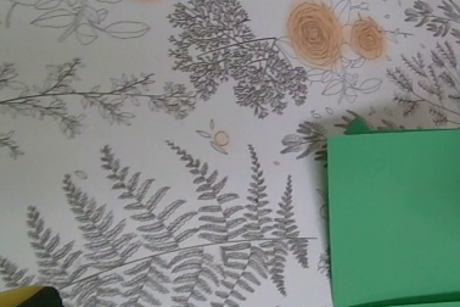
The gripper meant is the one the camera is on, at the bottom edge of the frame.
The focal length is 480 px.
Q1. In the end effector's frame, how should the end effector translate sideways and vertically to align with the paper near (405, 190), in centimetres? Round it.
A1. 6 cm right, 7 cm down

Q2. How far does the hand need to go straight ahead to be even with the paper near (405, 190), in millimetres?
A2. 154 mm

